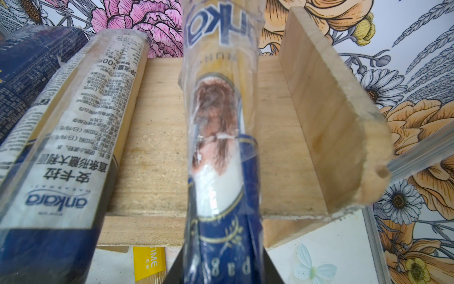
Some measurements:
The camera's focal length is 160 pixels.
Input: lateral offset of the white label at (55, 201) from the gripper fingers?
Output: Left 3.8 inches
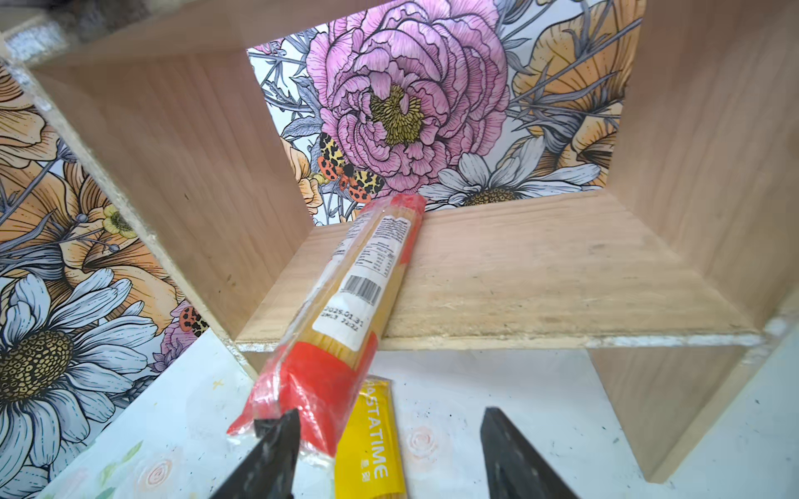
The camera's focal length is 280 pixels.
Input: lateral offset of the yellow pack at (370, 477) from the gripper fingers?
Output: Left 0.9 inches
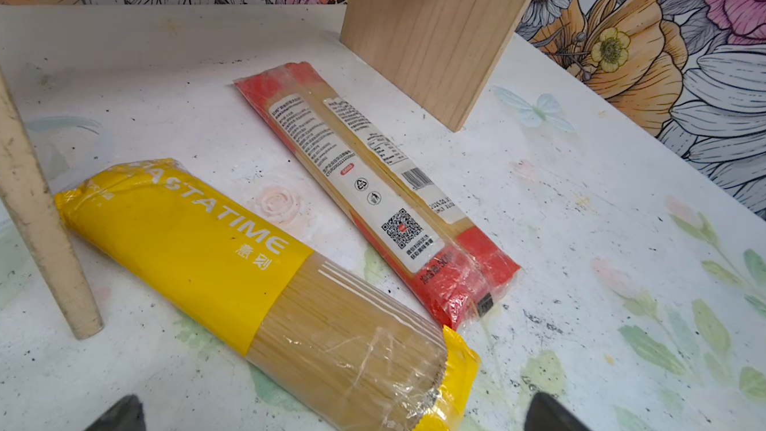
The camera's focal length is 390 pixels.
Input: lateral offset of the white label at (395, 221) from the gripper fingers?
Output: Right 1.8 inches
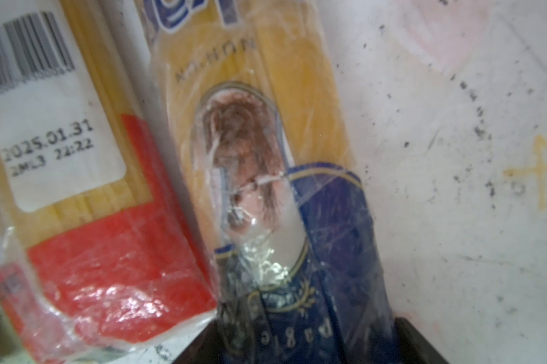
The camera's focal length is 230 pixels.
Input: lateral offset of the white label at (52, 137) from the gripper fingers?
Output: Left 3.4 inches
